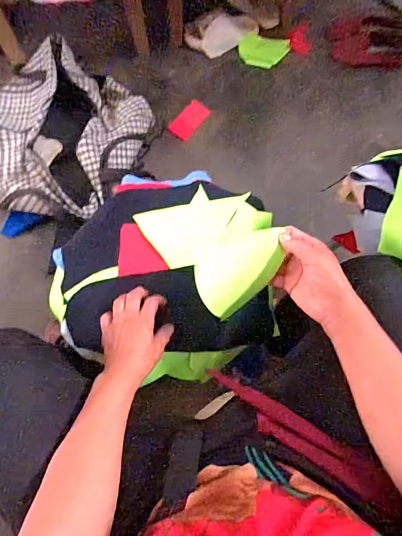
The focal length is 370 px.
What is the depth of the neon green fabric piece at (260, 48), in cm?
119.2
